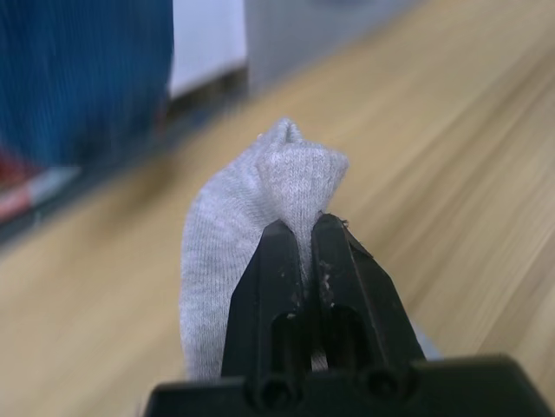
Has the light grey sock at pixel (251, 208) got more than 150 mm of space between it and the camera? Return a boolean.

False

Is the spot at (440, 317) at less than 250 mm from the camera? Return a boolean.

True

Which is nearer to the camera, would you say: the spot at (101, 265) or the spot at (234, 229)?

The spot at (234, 229).

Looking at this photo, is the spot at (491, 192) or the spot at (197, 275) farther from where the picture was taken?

The spot at (491, 192).

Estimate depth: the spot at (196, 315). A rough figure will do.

101 mm.

